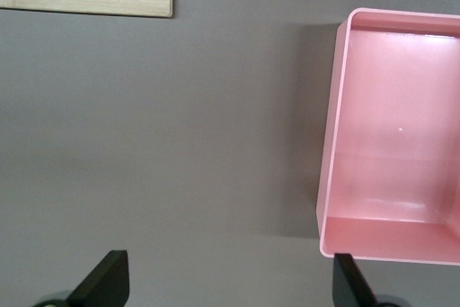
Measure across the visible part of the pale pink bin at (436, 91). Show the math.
Real size: about 32.1 cm
Opposite edges: (420, 261), (439, 14)
Size in the image = sqrt((439 - 420)^2 + (261 - 14)^2) = 248 px
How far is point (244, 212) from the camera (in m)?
0.568
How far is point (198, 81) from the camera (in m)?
0.520
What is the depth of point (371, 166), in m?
0.545
